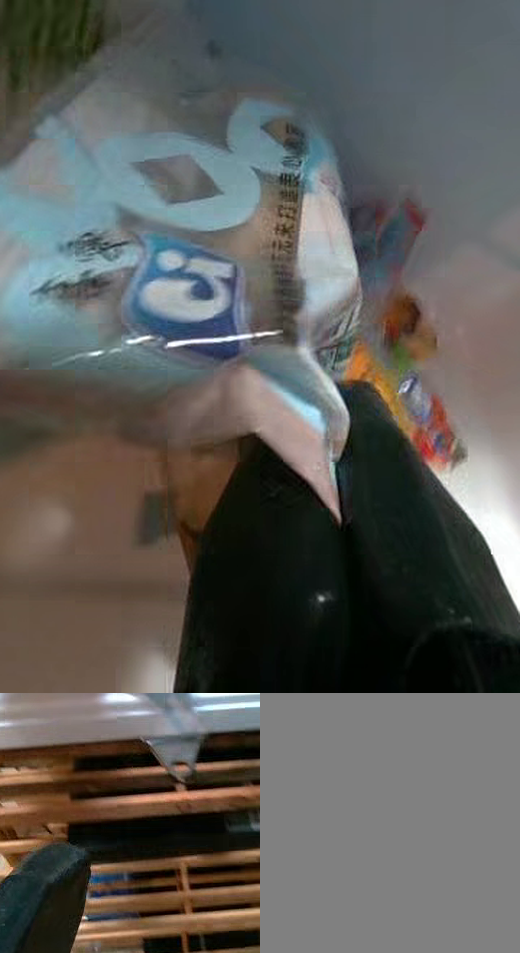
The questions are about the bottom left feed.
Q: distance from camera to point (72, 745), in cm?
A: about 33.2 cm
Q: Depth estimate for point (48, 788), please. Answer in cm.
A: about 31.0 cm
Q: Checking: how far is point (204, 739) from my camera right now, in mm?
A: about 320 mm
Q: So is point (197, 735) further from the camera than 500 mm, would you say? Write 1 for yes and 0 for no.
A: 0
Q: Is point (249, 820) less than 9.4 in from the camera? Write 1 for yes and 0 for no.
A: 0
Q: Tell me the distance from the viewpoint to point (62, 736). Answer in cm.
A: about 32.0 cm
